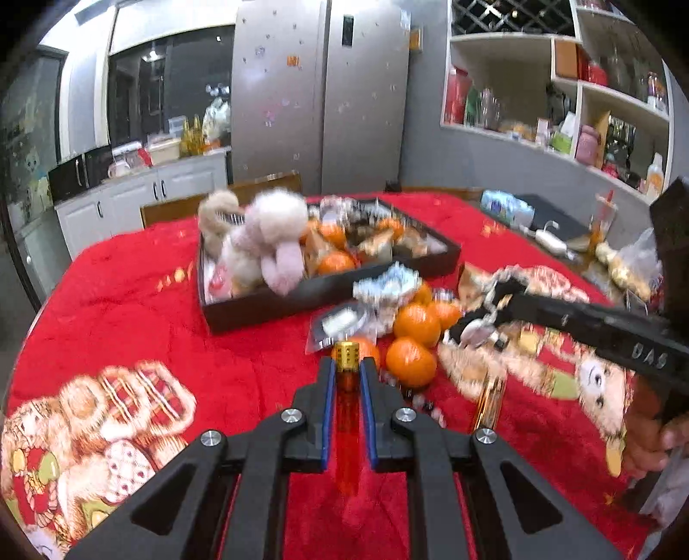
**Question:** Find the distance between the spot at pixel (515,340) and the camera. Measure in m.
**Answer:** 0.24 meters

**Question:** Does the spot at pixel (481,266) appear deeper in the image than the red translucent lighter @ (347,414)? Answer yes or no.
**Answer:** Yes

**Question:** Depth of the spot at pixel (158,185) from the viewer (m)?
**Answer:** 1.19 meters

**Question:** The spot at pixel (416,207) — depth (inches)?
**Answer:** 21 inches

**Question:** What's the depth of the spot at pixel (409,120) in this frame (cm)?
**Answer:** 120 centimeters

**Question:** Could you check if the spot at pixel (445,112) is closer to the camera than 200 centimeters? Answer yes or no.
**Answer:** Yes

